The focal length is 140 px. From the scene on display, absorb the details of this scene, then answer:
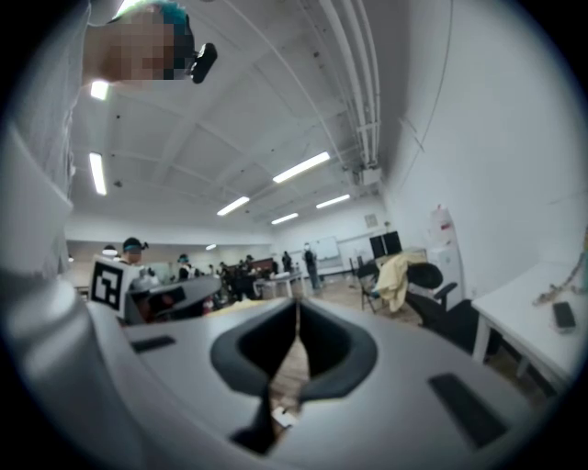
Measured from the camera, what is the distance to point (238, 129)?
2.244 meters

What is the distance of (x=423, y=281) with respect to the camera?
1.718 feet

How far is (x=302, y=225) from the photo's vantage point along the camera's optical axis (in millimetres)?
6532

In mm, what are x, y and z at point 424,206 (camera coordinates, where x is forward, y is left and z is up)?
(1763, -2031, 430)

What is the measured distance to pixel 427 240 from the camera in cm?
195.7

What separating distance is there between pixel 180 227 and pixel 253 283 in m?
3.181

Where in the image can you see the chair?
(439, 307)

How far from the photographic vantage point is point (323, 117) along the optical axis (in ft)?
7.110

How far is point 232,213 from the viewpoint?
5.408 meters

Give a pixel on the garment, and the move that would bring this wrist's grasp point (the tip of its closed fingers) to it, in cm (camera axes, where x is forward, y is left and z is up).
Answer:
[397, 281], offset (45.2, -47.4, -17.6)

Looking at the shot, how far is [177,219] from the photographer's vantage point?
364.5 centimetres

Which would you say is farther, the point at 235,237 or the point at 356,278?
the point at 235,237

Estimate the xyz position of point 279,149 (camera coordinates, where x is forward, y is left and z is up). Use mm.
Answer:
(2961, 430, 1958)

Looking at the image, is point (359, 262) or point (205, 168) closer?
point (205, 168)

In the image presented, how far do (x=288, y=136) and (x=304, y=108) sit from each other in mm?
700

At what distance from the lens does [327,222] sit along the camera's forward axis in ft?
19.887

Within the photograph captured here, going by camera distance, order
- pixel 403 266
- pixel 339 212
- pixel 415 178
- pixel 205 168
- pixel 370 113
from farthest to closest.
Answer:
1. pixel 339 212
2. pixel 205 168
3. pixel 415 178
4. pixel 370 113
5. pixel 403 266

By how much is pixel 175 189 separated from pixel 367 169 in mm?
5433

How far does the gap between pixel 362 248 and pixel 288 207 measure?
11.243ft
